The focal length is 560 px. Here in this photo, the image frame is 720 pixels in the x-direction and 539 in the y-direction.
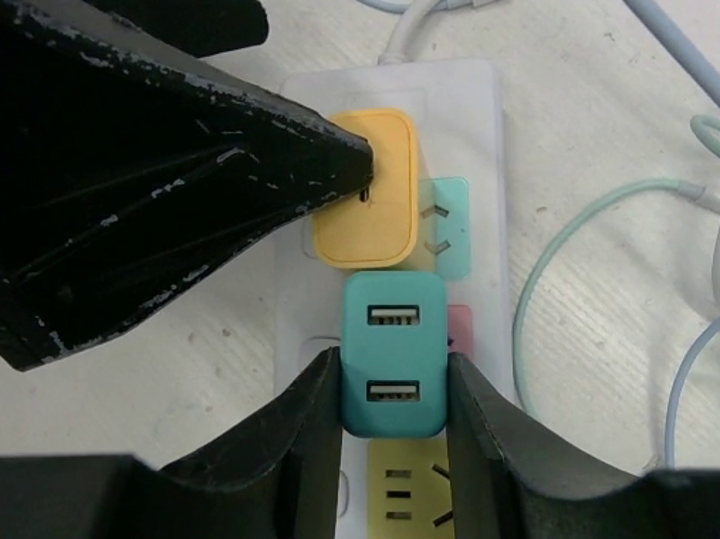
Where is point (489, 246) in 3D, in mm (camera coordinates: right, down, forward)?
(42, -8, 181)

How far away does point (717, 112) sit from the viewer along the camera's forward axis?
196mm

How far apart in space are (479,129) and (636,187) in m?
0.065

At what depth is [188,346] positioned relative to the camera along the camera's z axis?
0.233 metres

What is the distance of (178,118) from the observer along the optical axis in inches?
4.03

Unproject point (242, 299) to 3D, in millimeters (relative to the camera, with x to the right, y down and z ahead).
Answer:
(-47, 13, 229)

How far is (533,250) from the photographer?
20.6 cm

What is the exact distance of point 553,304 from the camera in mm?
203

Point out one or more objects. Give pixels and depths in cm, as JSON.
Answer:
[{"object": "teal plug", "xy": [391, 321], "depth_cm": 13.2}]

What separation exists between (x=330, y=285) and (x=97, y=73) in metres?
0.112

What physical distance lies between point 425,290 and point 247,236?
0.042 m

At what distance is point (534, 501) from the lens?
0.032 m

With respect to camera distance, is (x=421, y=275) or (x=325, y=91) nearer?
(x=421, y=275)

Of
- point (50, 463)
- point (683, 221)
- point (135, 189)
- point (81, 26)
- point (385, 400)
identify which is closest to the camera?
point (50, 463)

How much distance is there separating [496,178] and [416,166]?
53 mm

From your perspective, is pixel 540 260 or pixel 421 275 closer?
pixel 421 275

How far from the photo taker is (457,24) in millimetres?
220

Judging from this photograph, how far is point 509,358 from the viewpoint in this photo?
0.177m
